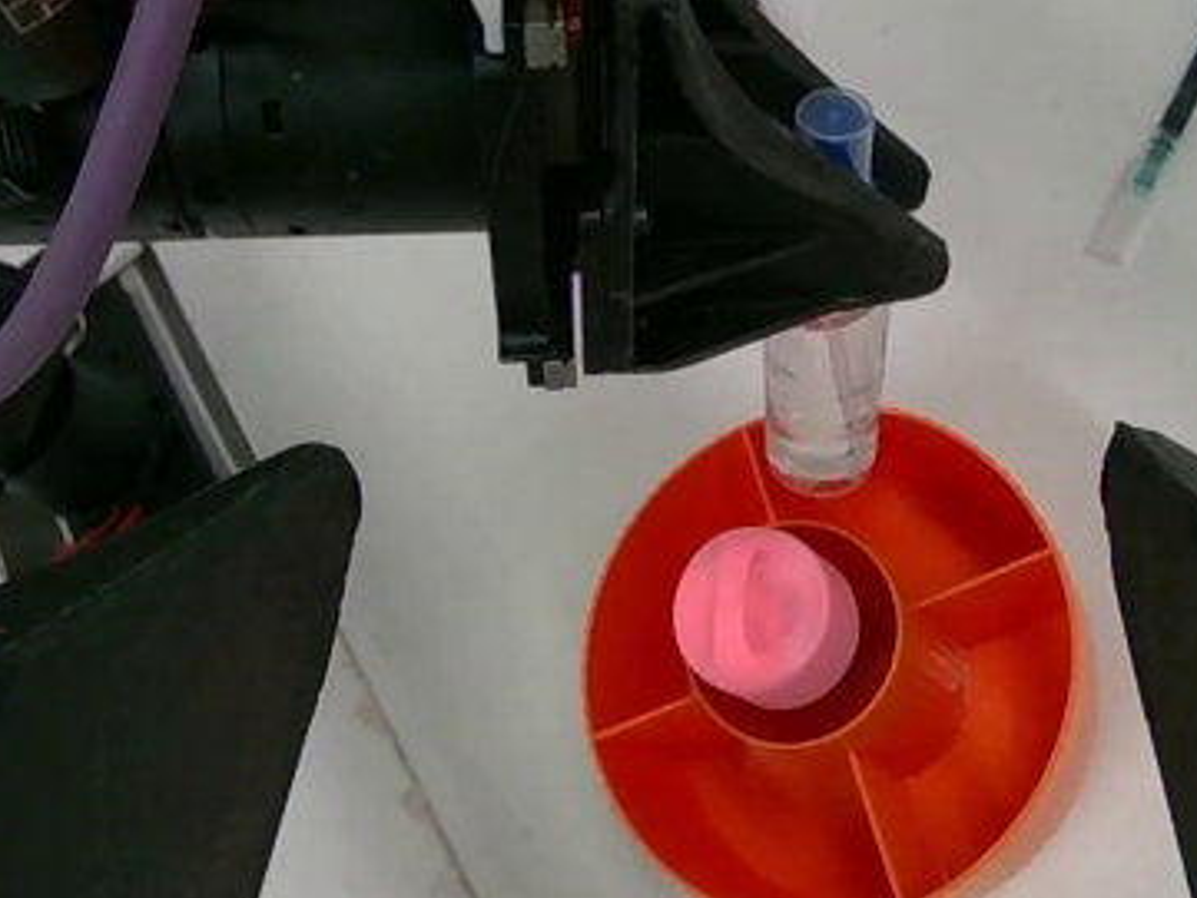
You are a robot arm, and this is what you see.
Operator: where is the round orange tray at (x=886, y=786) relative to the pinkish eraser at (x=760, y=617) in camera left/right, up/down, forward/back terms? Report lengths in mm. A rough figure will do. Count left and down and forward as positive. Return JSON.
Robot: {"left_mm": -36, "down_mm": 62, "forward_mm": 52}
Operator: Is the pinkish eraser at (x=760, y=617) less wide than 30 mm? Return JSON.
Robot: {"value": false}
